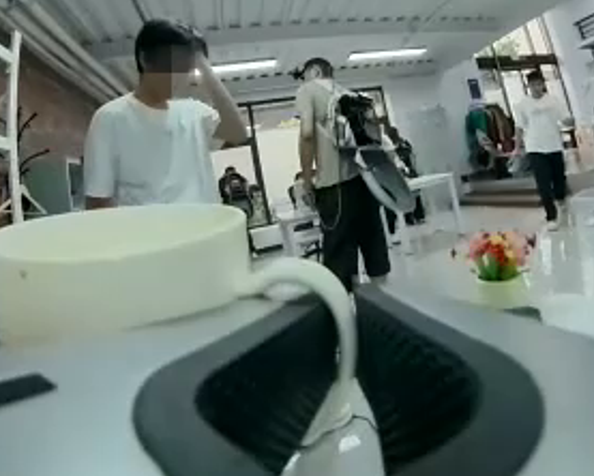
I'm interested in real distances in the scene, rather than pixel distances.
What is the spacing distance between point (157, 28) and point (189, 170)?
1.525 feet

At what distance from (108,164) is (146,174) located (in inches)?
4.79

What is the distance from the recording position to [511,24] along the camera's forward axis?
11.540 feet

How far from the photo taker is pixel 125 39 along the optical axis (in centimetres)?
302.1

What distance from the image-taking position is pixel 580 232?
2.52 m

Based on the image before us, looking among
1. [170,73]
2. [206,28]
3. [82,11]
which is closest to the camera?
[170,73]

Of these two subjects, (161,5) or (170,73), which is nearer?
(170,73)

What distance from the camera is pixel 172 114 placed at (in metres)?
0.99

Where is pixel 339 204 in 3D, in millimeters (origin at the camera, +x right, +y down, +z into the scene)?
(259, -195, 1977)

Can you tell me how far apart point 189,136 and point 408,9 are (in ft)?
12.23

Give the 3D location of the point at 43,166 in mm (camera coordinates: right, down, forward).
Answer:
(-1849, -385, 2069)

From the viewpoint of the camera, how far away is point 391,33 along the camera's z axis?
11.536 feet

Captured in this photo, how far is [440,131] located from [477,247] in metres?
5.43

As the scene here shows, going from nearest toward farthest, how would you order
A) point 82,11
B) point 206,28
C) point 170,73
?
point 170,73 < point 82,11 < point 206,28

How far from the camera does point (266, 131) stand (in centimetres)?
520.0

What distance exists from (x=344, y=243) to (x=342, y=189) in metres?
0.34

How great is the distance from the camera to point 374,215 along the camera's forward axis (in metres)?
2.03

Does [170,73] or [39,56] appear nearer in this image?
[170,73]

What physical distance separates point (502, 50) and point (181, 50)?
624.6 centimetres

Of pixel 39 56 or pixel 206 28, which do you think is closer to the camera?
pixel 39 56

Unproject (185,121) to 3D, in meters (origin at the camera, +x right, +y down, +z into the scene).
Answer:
(-0.386, -0.372, 1.026)

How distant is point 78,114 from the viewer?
332.5cm

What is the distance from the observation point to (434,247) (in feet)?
11.91
